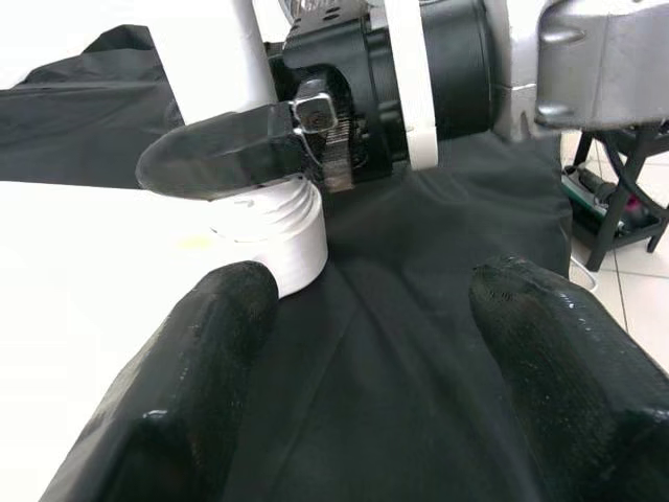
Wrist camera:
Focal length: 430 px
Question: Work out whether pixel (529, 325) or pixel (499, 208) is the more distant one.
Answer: Pixel (499, 208).

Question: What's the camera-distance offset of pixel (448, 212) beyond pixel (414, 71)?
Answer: 11.9 centimeters.

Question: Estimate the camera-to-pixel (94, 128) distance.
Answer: 38.3 centimeters.

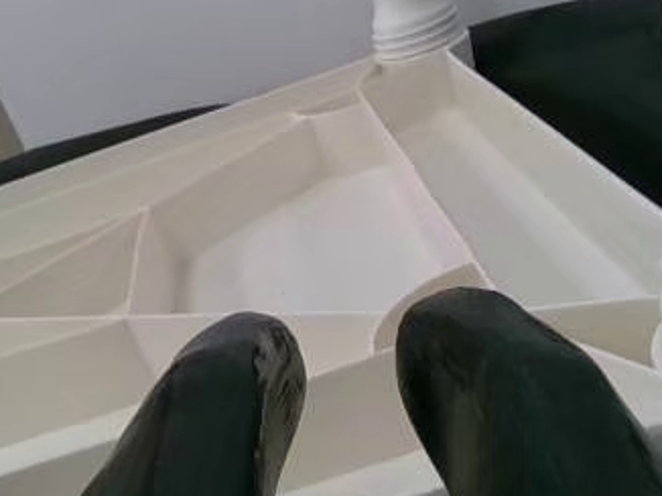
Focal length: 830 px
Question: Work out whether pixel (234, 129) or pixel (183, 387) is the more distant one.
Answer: Pixel (234, 129).

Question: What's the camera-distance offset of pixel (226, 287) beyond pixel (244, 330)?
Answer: 25.1 centimeters.

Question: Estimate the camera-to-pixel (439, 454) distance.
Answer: 8.7 centimeters.

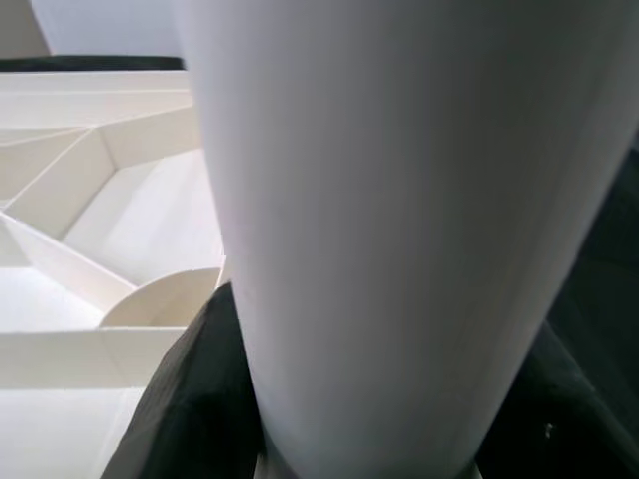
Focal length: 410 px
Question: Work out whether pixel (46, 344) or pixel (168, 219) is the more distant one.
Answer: Pixel (168, 219).

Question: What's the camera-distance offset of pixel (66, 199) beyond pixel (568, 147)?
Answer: 23.7 centimeters.

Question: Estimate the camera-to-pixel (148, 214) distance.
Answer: 29.0 centimeters.

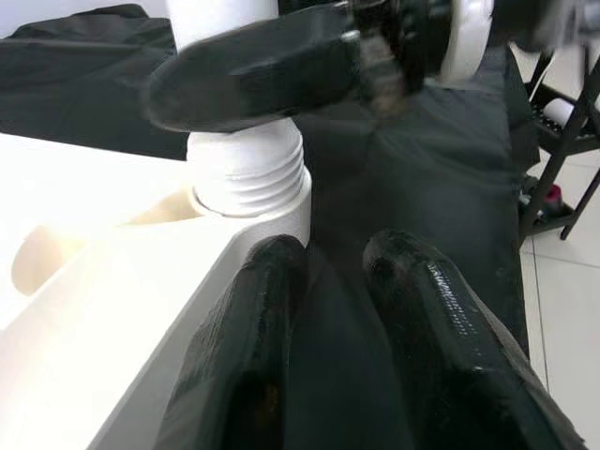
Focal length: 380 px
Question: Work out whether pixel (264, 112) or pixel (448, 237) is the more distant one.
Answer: Pixel (448, 237).

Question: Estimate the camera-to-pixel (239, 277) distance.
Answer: 7.7 centimeters.

